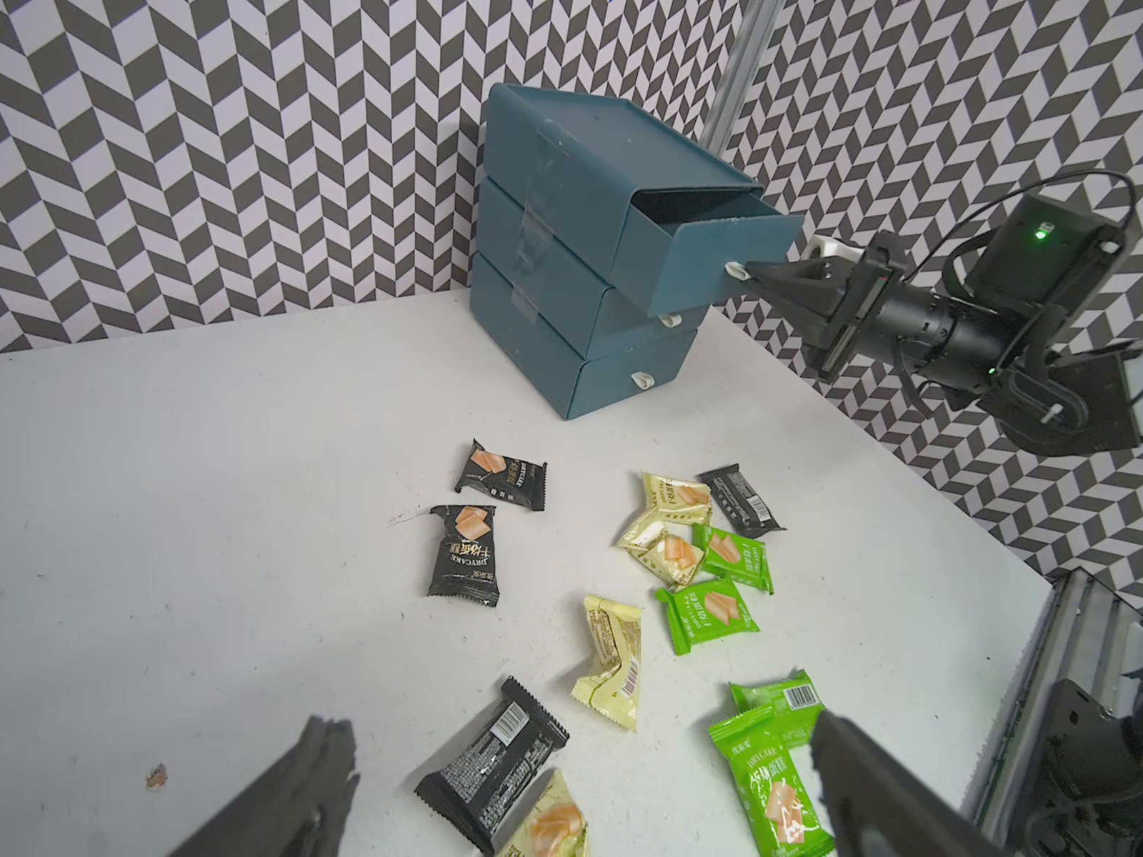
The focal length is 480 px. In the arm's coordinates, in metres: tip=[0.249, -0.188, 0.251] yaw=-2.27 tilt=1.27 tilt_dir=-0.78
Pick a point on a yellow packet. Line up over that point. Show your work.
Yellow packet: pixel (548, 819)
Going straight down, the gripper lands: below the picture
Gap right in the picture ≈ 0.056 m
Gap up in the picture ≈ 0.027 m
Picture right, in the arm's axes = (cos(yaw), sin(yaw)) = (cos(-2.27), sin(-2.27)) = (-0.644, -0.765)
Picture up, in the arm's axes = (-sin(yaw), cos(yaw)) = (0.765, -0.644)
Move = gap right × picture right + gap up × picture up = 0.056 × (-0.644, -0.765) + 0.027 × (0.765, -0.644) = (-0.015, -0.060) m
Goal = tip + move = (0.249, -0.188) + (-0.015, -0.060) = (0.234, -0.248) m
Length of the move = √((-0.015)² + (-0.060)²) = 0.062 m
Lined up before moving (within 0.02 m)? 0.062 ≥ 0.02, so no
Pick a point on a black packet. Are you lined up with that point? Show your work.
Black packet: pixel (491, 765)
Going straight down, the gripper lands: below the picture
Gap right in the picture ≈ 0.018 m
Gap up in the picture ≈ 0.050 m
Picture right, in the arm's axes = (cos(yaw), sin(yaw)) = (cos(-2.27), sin(-2.27)) = (-0.644, -0.765)
Picture up, in the arm's axes = (-sin(yaw), cos(yaw)) = (0.765, -0.644)
Move = gap right × picture right + gap up × picture up = 0.018 × (-0.644, -0.765) + 0.050 × (0.765, -0.644) = (0.027, -0.046) m
Goal = tip + move = (0.249, -0.188) + (0.027, -0.046) = (0.276, -0.234) m
Length of the move = √(0.027² + (-0.046)²) = 0.053 m
Lined up (within 0.02 m)? 0.053 ≥ 0.02, so no
